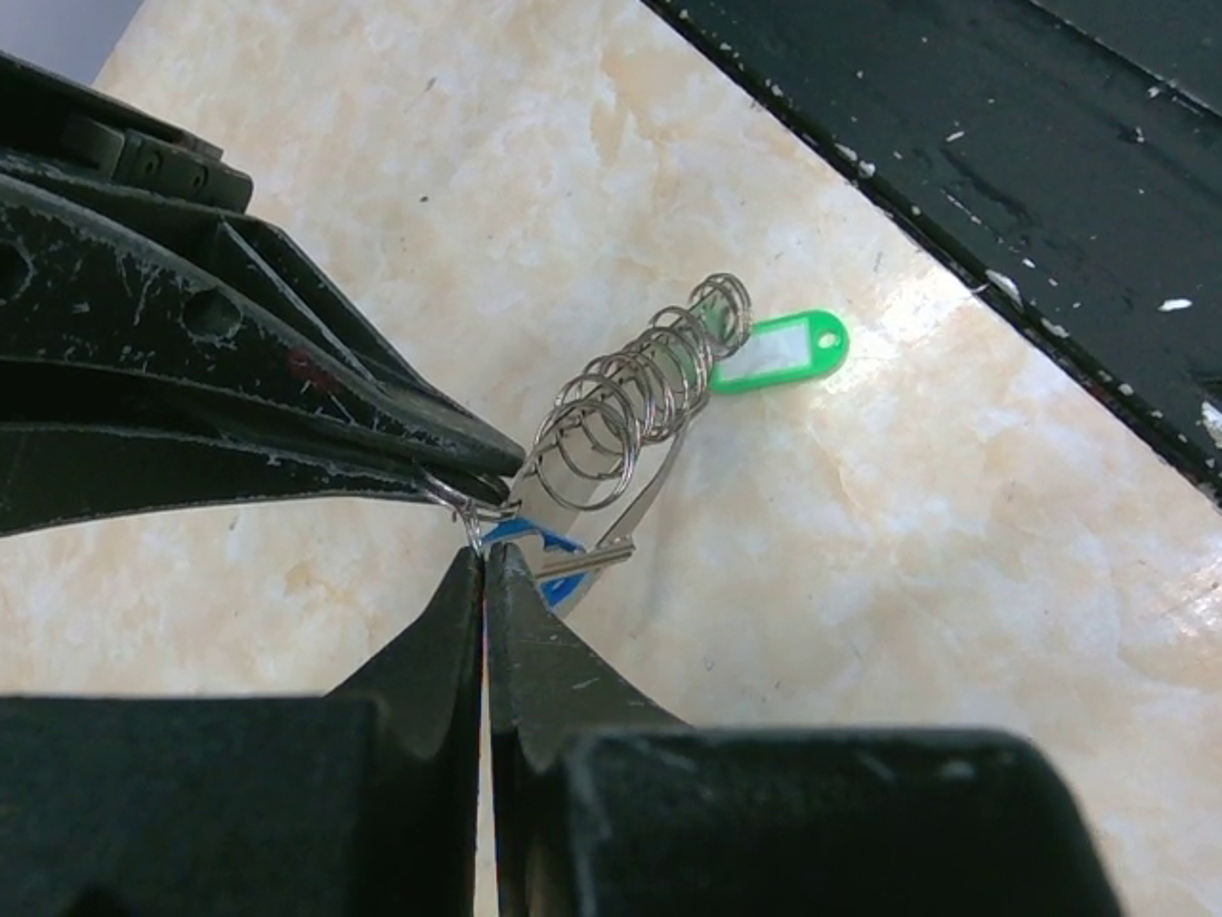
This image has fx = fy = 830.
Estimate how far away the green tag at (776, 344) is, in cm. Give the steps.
True span ≈ 2.1 cm
Edges: (771, 320), (784, 382)
Span in pixels = sqrt((784 - 771)^2 + (382 - 320)^2) = 63 px
Depth = focal length * true span / span in pixels = 830 * 2.1 / 63 = 27.7 cm
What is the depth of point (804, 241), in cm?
27.4
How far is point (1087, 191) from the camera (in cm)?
22.7
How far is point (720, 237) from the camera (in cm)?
29.2
